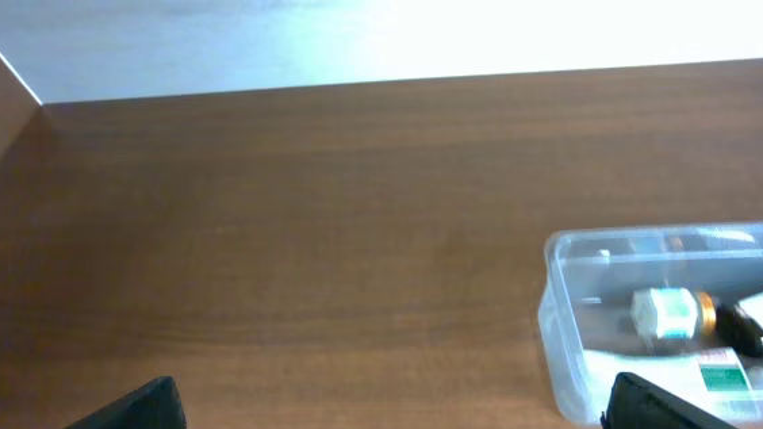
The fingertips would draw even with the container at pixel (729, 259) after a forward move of 25.1 cm.
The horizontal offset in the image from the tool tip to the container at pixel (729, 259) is 27.6 cm right.
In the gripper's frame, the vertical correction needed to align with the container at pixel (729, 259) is 9.9 cm down.
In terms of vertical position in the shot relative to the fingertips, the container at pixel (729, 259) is further up.
